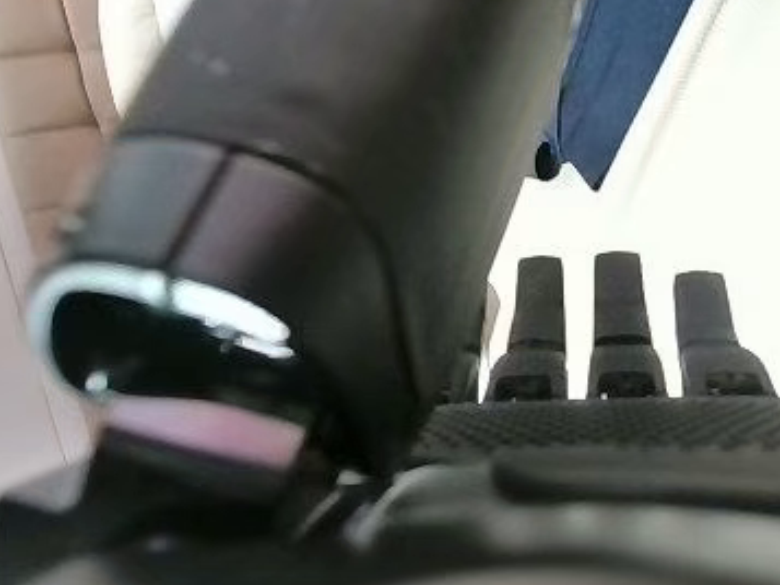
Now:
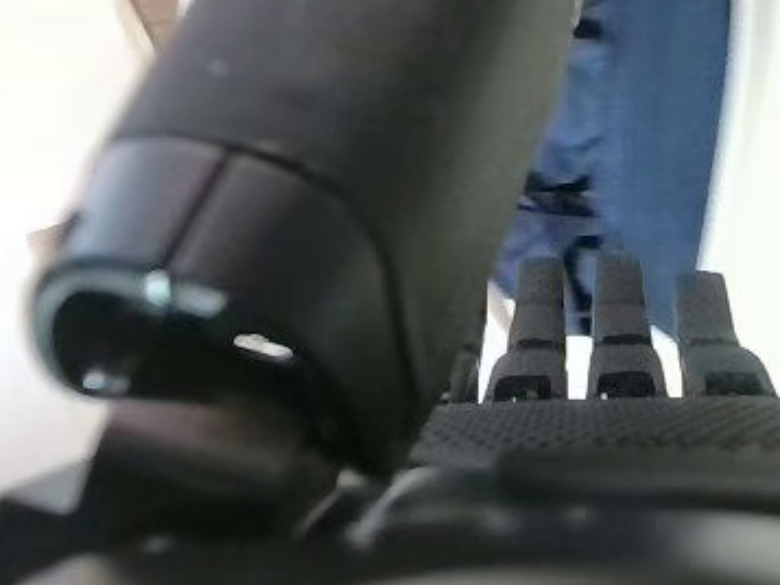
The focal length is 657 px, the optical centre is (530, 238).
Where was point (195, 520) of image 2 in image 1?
on the gripper
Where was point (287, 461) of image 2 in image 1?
on the gripper
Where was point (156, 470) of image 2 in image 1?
on the gripper
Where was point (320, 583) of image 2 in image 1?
on the gripper
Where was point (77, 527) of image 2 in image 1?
on the gripper
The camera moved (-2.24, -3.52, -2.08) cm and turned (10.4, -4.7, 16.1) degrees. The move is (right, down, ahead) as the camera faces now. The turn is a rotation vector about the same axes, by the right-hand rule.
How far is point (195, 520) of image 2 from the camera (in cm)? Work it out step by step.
In image 1: it moves with the camera, so can't triangulate
Estimated depth ≈ 5.4 cm
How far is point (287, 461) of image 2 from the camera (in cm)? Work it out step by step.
In image 1: it moves with the camera, so can't triangulate
Estimated depth ≈ 5.5 cm
